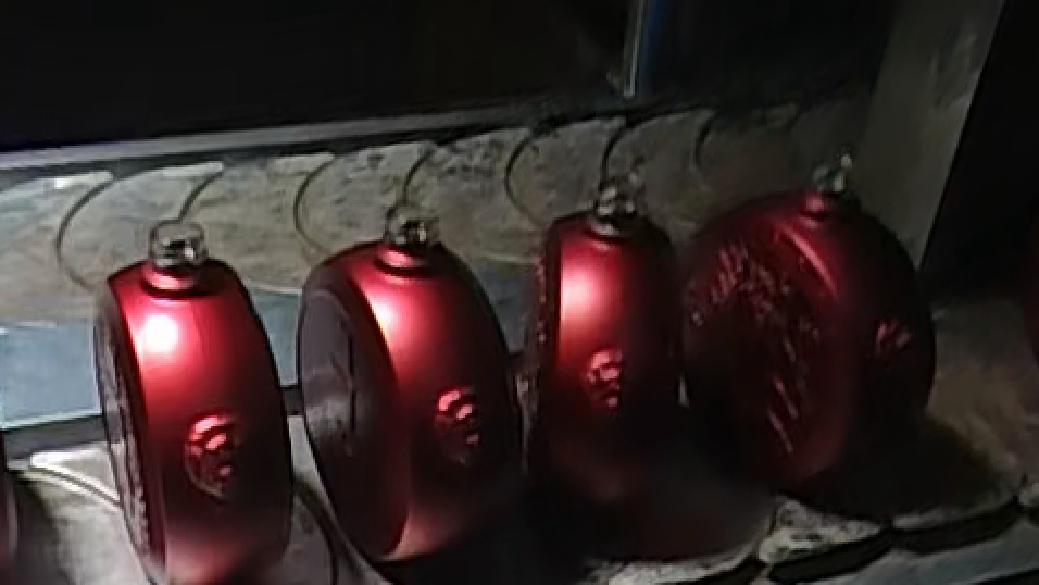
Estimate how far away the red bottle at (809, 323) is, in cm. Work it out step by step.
Edges: (736, 205), (865, 465)
Real size ≈ 14.0 cm
Apparent size = √((865 − 736)² + (465 − 205)²) = 290 px
Focal length ≈ 1370 px
Distance from the camera = focal length × real size ÷ apparent size = 1370 × 14.0 ÷ 290 = 66.1 cm
